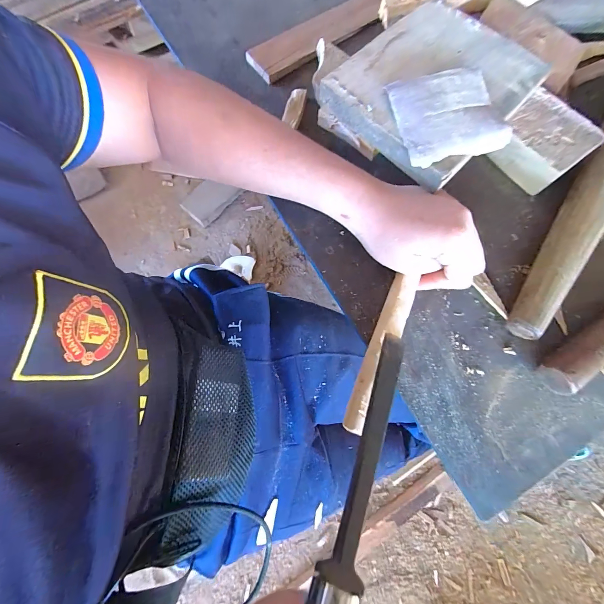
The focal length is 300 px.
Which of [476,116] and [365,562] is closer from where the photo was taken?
[476,116]

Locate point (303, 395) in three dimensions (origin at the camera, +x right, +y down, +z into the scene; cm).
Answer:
(0.2, 13.5, 43.4)

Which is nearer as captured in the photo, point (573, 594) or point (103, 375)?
point (103, 375)

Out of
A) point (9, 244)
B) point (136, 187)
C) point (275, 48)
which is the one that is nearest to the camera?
point (9, 244)

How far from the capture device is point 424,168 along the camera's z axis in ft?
0.810

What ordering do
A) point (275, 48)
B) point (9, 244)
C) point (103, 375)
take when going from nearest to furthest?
point (9, 244) < point (103, 375) < point (275, 48)

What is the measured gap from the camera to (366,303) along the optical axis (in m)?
0.293

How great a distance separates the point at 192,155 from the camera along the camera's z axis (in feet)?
0.954

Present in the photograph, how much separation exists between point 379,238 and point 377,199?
0.033 m

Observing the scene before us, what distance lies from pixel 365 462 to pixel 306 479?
0.962ft

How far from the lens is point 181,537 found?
0.898ft

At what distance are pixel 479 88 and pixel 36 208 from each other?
0.356 m

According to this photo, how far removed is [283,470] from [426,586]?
0.773m

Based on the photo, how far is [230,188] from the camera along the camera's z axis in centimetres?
109.6

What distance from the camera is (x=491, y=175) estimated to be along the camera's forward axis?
0.309 metres

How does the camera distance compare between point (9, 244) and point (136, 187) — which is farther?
point (136, 187)

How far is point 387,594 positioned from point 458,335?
36.72 inches

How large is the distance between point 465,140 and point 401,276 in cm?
12.1

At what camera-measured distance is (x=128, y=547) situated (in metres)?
0.245

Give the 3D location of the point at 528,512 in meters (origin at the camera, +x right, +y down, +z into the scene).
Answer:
(0.658, 0.613, 0.868)

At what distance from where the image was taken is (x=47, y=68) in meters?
0.214

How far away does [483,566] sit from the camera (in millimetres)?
833

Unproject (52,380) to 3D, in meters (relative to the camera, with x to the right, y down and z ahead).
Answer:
(-0.152, 0.048, 0.181)
